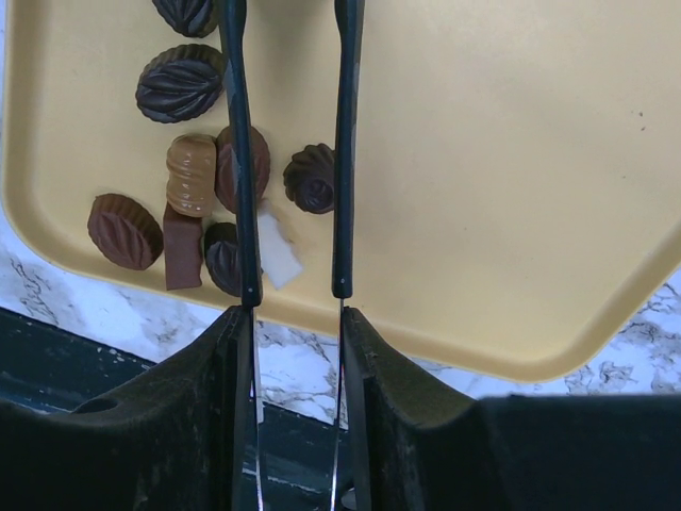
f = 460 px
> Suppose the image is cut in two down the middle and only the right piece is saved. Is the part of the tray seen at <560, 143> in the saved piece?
yes
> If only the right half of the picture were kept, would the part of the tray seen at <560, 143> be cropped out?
no
